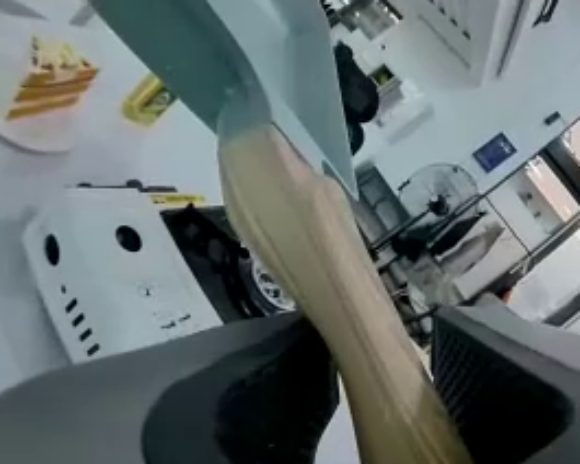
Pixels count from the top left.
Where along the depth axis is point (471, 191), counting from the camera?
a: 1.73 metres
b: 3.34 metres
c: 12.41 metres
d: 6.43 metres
b

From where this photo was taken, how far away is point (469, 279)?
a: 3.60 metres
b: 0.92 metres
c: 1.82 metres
a

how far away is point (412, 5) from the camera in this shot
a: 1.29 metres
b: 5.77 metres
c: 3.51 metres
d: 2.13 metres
c

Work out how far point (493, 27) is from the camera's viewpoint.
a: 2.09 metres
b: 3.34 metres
a

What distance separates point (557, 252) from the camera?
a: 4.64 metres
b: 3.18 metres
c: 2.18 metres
b

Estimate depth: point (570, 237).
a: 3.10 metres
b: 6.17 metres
a

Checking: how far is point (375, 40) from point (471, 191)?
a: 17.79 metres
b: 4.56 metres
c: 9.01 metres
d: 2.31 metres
d

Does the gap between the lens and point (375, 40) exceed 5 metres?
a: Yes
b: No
b

